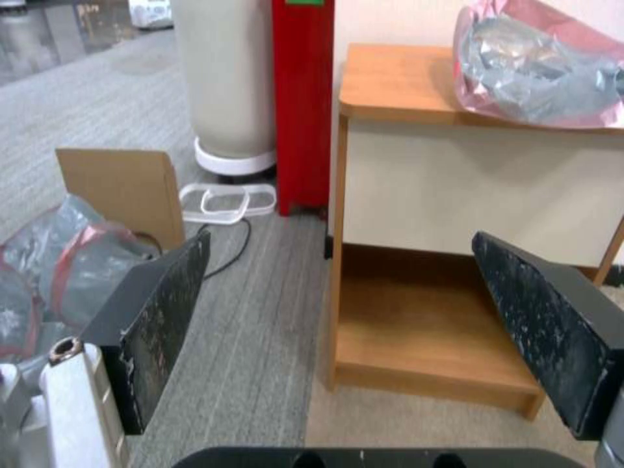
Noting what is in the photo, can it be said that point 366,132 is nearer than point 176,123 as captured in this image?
Yes

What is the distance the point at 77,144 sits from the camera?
1.433 meters

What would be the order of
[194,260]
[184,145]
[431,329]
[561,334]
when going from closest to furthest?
1. [561,334]
2. [194,260]
3. [431,329]
4. [184,145]

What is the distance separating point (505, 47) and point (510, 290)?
389mm

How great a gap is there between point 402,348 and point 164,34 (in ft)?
12.045

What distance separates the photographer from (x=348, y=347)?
2.042 feet

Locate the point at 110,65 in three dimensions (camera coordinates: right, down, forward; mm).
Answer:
(-1558, -968, 2425)

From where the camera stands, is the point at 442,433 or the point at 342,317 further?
the point at 342,317

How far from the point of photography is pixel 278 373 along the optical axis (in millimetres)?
663

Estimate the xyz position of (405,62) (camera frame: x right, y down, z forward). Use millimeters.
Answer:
(161, -223, 550)

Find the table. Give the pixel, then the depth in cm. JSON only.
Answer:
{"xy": [397, 85], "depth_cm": 44.4}

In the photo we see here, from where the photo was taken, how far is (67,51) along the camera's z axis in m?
2.745

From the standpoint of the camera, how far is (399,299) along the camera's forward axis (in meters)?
0.711

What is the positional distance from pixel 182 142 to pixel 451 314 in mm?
1261

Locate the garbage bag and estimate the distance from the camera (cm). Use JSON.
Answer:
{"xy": [539, 72], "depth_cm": 34.9}

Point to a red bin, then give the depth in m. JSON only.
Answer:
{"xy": [302, 104], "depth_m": 0.899}

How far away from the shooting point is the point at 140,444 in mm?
563

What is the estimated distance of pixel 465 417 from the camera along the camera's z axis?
600mm

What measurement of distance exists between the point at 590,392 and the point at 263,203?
1.051 metres

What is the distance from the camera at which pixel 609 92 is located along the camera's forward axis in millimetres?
309
